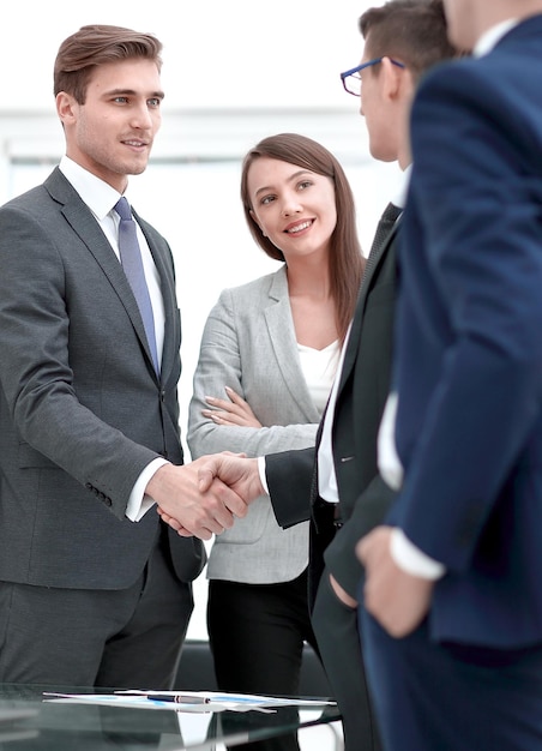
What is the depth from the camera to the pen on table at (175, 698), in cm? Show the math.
Opposite edges: (147, 697), (210, 700)
Actual span parallel to the image plane ≈ 8.8 cm
Span in pixels = √((210 - 147)² + (700 - 697)²) = 63 px
Focal length ≈ 1790 px
Distance = focal length · actual span / span in pixels = 1790 · 8.8 / 63 = 250.0 cm
